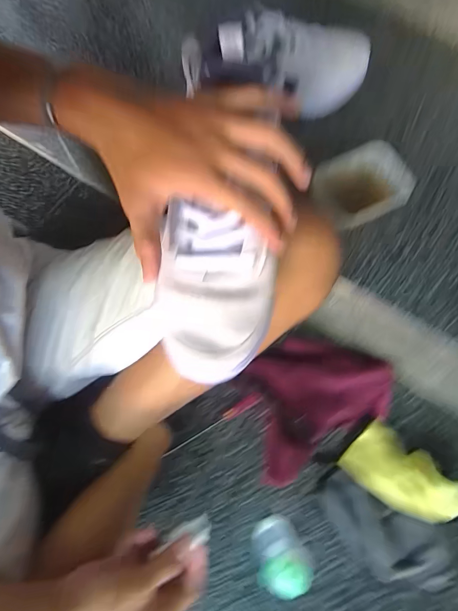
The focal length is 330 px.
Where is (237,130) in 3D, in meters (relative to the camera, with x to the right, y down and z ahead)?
(0.005, -0.128, 0.240)

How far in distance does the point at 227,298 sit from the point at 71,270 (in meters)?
0.225

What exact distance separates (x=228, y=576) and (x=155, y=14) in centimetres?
97.3

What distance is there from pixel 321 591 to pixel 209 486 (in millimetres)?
201

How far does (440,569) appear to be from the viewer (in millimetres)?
451

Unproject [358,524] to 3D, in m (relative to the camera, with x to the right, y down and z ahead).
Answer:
(0.183, 0.311, 0.464)

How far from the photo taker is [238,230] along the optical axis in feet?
0.861

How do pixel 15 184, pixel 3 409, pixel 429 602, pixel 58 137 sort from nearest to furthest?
pixel 3 409
pixel 429 602
pixel 58 137
pixel 15 184

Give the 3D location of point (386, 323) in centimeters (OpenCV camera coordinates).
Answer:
(20.6, 2.4, 43.3)

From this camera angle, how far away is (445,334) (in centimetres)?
40.2

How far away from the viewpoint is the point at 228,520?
0.464m

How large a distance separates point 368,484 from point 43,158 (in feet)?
2.694

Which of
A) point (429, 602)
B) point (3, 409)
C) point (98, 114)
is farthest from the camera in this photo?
point (429, 602)

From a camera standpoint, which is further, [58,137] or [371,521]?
[58,137]

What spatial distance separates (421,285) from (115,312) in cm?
38.5

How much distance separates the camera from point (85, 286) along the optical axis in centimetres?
37.5

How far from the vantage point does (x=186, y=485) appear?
478mm

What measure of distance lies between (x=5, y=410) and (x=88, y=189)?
0.432 m

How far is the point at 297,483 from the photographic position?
1.576 feet

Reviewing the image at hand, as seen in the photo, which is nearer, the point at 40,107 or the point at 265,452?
the point at 40,107

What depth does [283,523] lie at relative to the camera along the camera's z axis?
462 millimetres

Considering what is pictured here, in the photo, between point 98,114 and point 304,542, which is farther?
point 304,542

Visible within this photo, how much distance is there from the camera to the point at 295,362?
1.725 ft
